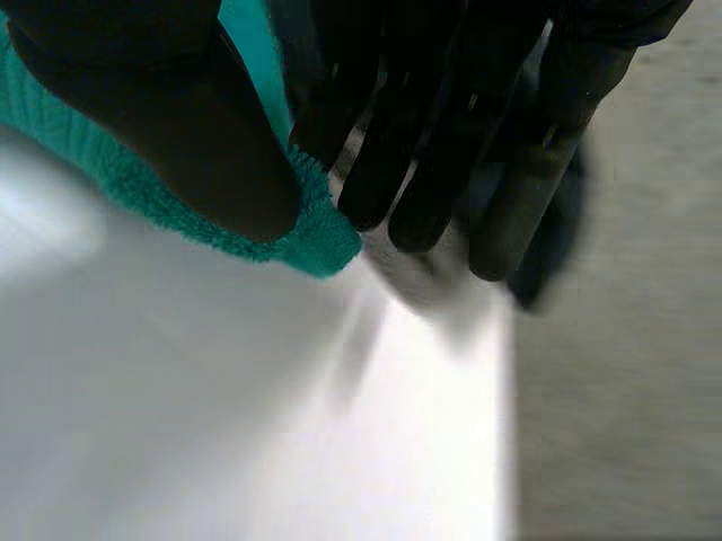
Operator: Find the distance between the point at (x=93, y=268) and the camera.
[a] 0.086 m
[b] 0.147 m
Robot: [b]
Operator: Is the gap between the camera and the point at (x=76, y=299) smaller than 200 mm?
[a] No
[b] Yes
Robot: [b]
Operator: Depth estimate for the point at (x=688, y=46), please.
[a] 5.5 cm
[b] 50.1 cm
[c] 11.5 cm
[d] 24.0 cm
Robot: [b]
